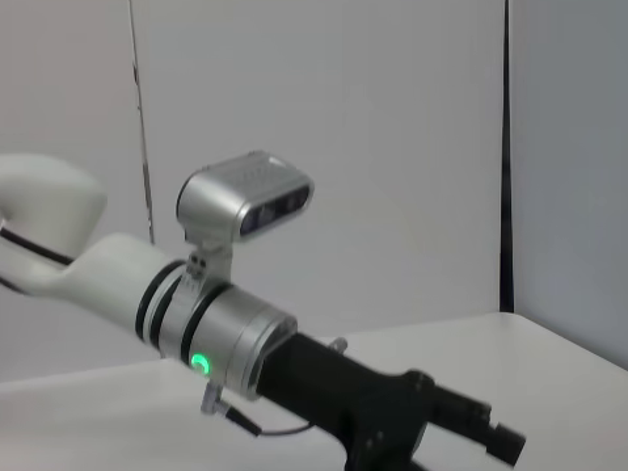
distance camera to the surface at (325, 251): 0.883 m
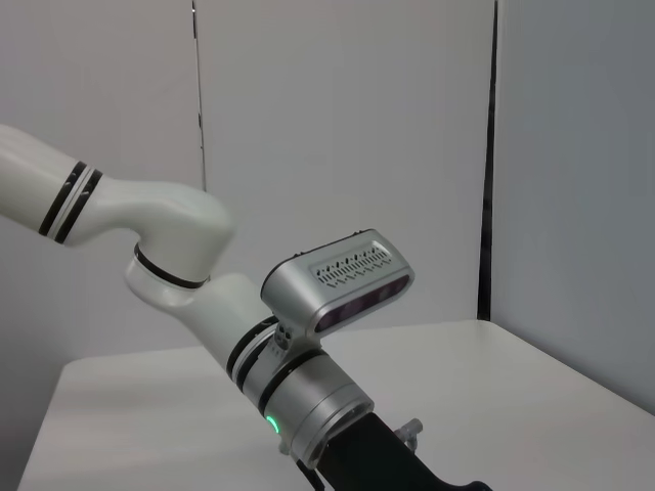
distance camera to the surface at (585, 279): 0.734 m
